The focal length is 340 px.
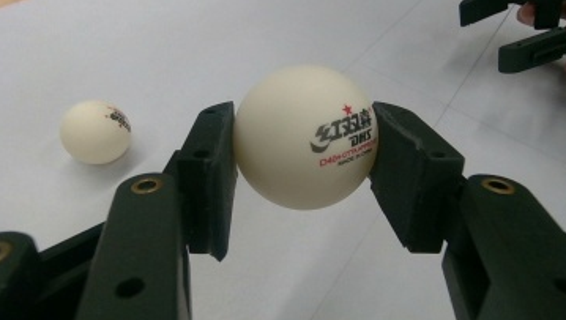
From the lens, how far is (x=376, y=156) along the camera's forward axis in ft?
0.358

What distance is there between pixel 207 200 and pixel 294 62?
254 mm

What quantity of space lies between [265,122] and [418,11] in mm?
384

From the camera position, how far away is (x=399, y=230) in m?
0.093

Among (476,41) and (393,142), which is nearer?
(393,142)

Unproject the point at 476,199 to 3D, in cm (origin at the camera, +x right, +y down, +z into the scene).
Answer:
(4.1, 0.8, 7.2)

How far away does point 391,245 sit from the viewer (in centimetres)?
20.5

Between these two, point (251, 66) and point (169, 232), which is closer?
point (169, 232)

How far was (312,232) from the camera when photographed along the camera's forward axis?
0.204 metres

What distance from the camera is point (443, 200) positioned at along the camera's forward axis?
0.084 meters

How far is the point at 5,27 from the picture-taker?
0.305m

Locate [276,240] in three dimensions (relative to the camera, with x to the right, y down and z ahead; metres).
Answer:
(-0.004, 0.047, 0.199)

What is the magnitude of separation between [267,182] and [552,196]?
241mm

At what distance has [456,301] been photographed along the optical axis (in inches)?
2.98

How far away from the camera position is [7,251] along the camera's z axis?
0.058 m

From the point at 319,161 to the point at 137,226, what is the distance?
0.170 feet

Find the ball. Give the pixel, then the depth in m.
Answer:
(305,137), 0.096 m

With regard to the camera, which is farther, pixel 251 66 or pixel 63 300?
pixel 251 66
